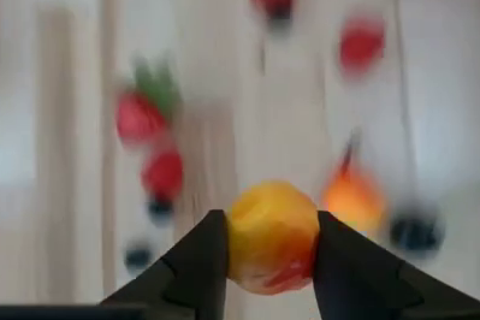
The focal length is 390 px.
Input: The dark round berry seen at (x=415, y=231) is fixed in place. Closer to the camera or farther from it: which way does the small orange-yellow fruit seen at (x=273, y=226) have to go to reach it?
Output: farther
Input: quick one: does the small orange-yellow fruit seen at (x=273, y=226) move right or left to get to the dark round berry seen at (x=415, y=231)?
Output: right
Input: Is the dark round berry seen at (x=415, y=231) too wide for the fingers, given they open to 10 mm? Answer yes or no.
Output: yes
